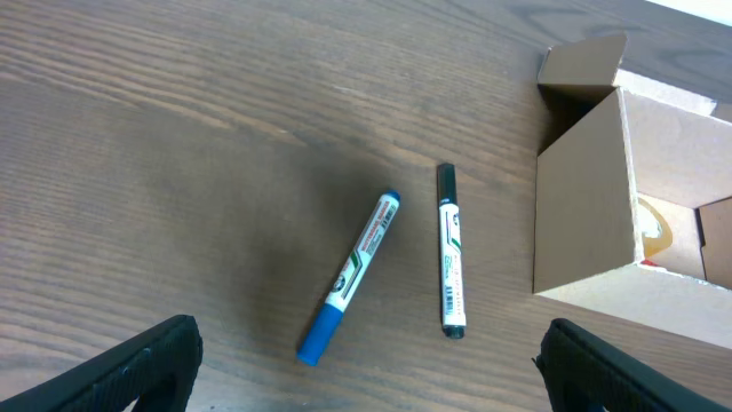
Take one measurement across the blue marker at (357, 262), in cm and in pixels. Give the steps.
Actual span ≈ 13.8 cm
Edges: (305, 363), (395, 191)
Apparent span = √((395 - 305)² + (363 - 191)²) = 194 px
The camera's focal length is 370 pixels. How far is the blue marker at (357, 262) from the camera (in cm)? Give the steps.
Distance from the camera = focal length × actual span / apparent span = 370 × 13.8 / 194 = 26.3 cm
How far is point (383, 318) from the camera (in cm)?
26.7
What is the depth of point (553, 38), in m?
0.43
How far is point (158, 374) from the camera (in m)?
0.08
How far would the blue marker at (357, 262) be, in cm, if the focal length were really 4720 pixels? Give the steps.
Distance from the camera = focal length × actual span / apparent span = 4720 × 13.8 / 194 = 335.8 cm
